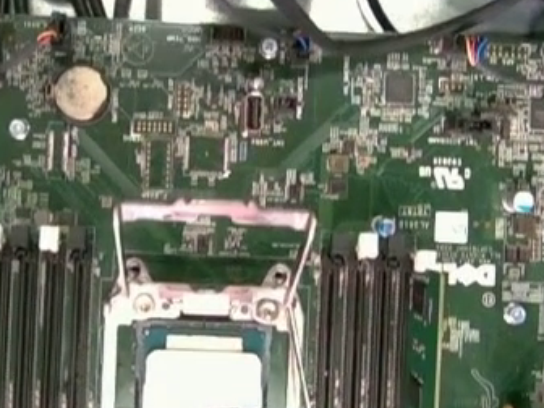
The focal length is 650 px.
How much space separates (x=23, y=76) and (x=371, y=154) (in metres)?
0.14

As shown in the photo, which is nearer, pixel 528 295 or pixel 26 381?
pixel 26 381

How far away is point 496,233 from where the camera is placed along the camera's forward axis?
26.1 cm

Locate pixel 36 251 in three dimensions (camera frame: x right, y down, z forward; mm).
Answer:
(-87, 18, 230)

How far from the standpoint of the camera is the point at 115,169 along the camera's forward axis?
24.1 cm

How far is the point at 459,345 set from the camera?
0.855ft

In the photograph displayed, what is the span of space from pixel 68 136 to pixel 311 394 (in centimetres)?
13.5

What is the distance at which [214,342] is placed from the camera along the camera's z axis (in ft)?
0.79

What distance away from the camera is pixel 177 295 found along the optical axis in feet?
0.78

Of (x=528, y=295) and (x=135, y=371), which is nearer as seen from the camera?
(x=135, y=371)

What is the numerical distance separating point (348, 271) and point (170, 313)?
6.9 centimetres

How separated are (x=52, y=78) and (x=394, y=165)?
0.445 feet

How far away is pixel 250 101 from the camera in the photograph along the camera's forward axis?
235mm

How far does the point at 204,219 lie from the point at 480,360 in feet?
0.40

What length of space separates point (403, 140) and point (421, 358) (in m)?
0.08

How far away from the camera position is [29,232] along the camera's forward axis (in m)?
0.22

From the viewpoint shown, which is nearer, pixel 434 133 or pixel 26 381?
pixel 26 381

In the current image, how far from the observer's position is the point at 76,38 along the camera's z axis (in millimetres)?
238

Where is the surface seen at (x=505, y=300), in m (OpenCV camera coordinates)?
(0.090, 0.037, 0.262)

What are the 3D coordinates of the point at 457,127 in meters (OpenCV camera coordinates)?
(0.071, -0.030, 0.257)

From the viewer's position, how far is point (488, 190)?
26.1cm
